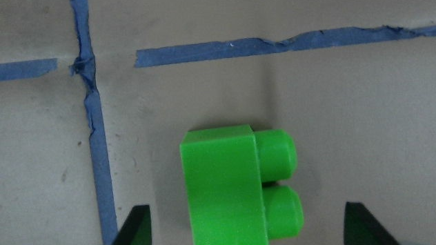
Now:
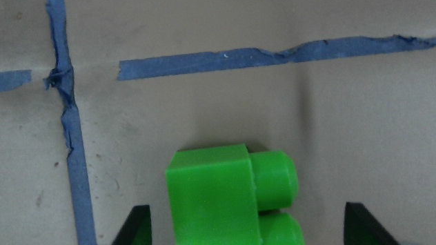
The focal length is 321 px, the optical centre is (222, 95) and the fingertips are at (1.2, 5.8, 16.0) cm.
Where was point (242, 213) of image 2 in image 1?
[247, 183]
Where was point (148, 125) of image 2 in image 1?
[162, 108]
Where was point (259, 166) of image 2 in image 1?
[262, 142]
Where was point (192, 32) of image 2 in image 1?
[201, 24]
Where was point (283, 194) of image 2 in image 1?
[284, 167]
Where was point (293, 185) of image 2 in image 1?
[292, 159]
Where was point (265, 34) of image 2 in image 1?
[267, 26]
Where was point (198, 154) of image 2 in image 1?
[207, 133]
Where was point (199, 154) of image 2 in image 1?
[208, 133]
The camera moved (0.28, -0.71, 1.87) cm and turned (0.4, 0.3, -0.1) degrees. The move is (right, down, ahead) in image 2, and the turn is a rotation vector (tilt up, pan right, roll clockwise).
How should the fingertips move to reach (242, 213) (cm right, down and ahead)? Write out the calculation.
In image 1: (247, 183)
Lens distortion: small
Without the rotation = (247, 183) rotated by (-0.4, -0.3, 0.1) degrees = (245, 185)
Parallax in y = 185 - 213 = -28 px
Pixels from centre = 185 - 95 = 90 px
Depth = (focal length · move down - pixels from centre · move ahead) / parallax = (321 · (-0.71) - 90 · 1.87) / (-28) = (-227.91 - 168.3) / (-28) = -396.21 / (-28) = 14.2 cm
Right of the camera = (x - centre x) · depth / focal length = (242 - 222) · 14.2 / 321 = 0.9 cm
Down from the camera = (y - centre y) · depth / focal length = (213 - 95) · 14.2 / 321 = 5.2 cm
From the fingertips = (right, down, depth) - fingertips = (0.9, 5.2, 14.2) - (1.2, 5.8, 16.0) = (-0.3, -0.6, -1.8) cm
Between the fingers? yes
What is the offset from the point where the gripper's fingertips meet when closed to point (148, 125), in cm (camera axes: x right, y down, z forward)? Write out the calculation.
In image 1: (162, 108)
Lens distortion: small
Without the rotation = (162, 108) rotated by (-0.4, -0.3, 0.1) degrees = (160, 110)
Parallax in y = 110 - 125 = -15 px
Pixels from centre = 110 - 95 = 15 px
Depth = (focal length · move down - pixels from centre · move ahead) / parallax = (321 · (-0.71) - 15 · 1.87) / (-15) = (-227.91 - 28.05) / (-15) = -255.96 / (-15) = 17.1 cm
Right of the camera = (x - centre x) · depth / focal length = (148 - 222) · 17.1 / 321 = -3.9 cm
Down from the camera = (y - centre y) · depth / focal length = (125 - 95) · 17.1 / 321 = 1.6 cm
From the fingertips = (right, down, depth) - fingertips = (-3.9, 1.6, 17.1) - (1.2, 5.8, 16.0) = (-5.1, -4.2, 1.1) cm
Between the fingers? no
